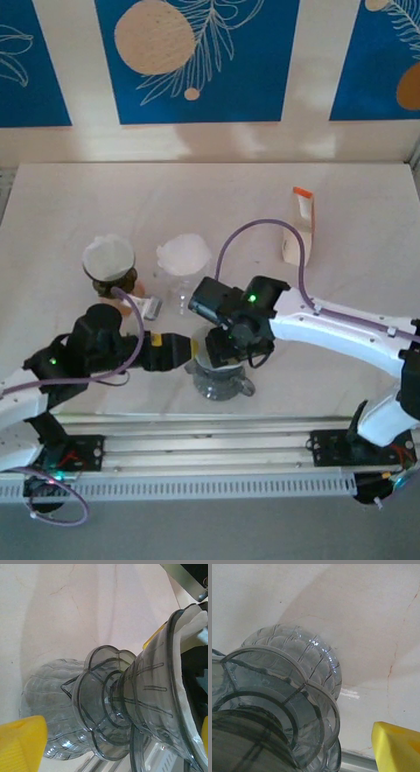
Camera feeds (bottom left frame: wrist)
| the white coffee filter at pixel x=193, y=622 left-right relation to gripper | Right |
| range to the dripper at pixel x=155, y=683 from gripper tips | 25 mm |
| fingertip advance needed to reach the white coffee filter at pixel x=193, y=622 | 47 mm |
